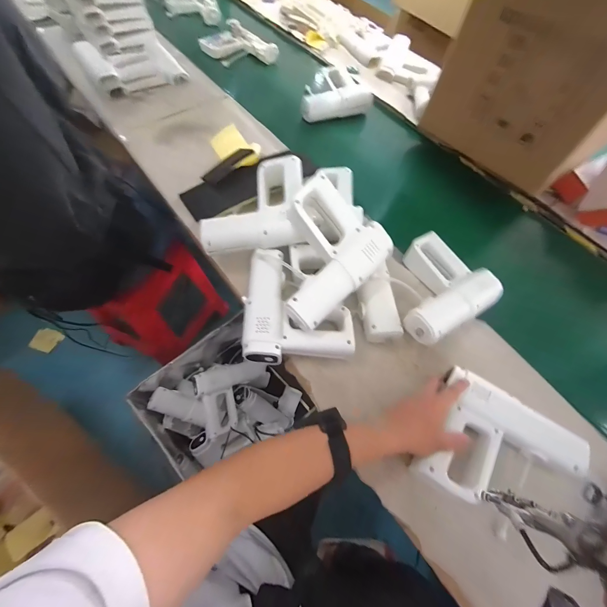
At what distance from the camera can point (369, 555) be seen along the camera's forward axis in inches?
28.50

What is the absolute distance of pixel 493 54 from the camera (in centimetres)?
61.9

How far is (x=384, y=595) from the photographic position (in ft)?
2.133

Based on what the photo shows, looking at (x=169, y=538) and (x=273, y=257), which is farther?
(x=273, y=257)

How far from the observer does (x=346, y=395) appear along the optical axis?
1.564ft

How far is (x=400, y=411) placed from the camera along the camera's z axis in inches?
17.79

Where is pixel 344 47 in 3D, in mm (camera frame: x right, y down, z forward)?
(149, -920, 1026)

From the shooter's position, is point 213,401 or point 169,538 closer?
point 169,538

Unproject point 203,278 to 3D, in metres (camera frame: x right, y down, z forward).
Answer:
(-0.355, -0.087, 1.009)

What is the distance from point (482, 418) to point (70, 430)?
1178mm

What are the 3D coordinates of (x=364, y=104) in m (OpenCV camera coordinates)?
(0.184, -0.599, 0.858)

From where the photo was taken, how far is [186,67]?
898 mm

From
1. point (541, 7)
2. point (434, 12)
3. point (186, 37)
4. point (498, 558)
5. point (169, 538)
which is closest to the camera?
point (169, 538)

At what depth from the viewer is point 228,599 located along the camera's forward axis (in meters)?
0.394

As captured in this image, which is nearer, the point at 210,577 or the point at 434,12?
the point at 210,577

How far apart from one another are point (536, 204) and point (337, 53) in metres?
0.854

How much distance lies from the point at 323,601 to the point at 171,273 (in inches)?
38.86

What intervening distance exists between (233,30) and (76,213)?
90.0 cm

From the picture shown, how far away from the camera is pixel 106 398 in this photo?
110.3 centimetres

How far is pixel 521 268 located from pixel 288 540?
3.382 feet

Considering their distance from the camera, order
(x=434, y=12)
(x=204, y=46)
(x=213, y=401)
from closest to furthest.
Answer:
(x=213, y=401) → (x=204, y=46) → (x=434, y=12)

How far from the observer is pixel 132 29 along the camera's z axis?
2.896ft

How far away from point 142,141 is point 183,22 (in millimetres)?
665
